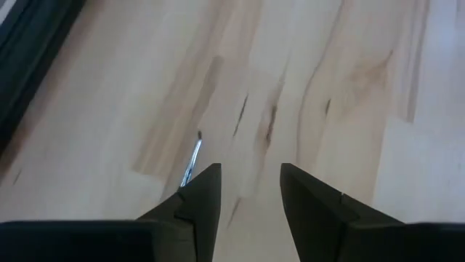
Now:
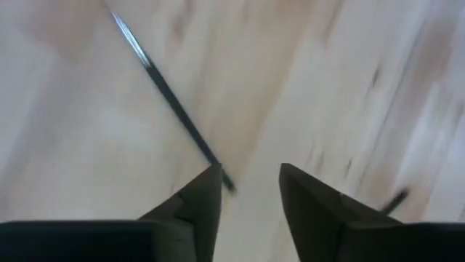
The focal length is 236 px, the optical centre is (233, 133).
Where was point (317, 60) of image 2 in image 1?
[407, 152]
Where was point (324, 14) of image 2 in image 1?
[402, 106]
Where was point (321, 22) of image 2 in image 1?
[402, 114]
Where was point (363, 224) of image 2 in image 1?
on the gripper
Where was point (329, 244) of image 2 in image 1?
on the gripper
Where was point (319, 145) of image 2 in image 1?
hidden
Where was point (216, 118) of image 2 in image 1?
hidden
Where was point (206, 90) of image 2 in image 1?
hidden
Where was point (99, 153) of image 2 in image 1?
out of view
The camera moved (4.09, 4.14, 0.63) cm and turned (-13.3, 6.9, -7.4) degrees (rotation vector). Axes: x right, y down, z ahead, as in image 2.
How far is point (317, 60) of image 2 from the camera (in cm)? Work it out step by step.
Same point in image 1: (407, 152)
Lens distortion: small
Without the rotation = (407, 152) rotated by (13.3, -6.9, 7.4) degrees = (366, 117)
Disparity in y = 117 - 60 = 57 px
Pixels from centre = 117 - 133 = -16 px
Depth = (focal length * move down - pixels from centre * move ahead) / disparity = (236 * 4.14 - (-16) * 0.63) / 57 = (977.04 - (-10.08)) / 57 = 987.12 / 57 = 17.3 cm
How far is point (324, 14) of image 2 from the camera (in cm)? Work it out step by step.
Same point in image 1: (402, 106)
Lens distortion: small
Without the rotation = (402, 106) rotated by (13.3, -6.9, 7.4) degrees = (374, 72)
Disparity in y = 72 - 14 = 58 px
Pixels from centre = 72 - 133 = -61 px
Depth = (focal length * move down - pixels from centre * move ahead) / disparity = (236 * 4.14 - (-61) * 0.63) / 58 = (977.04 - (-38.43)) / 58 = 1015.47 / 58 = 17.5 cm
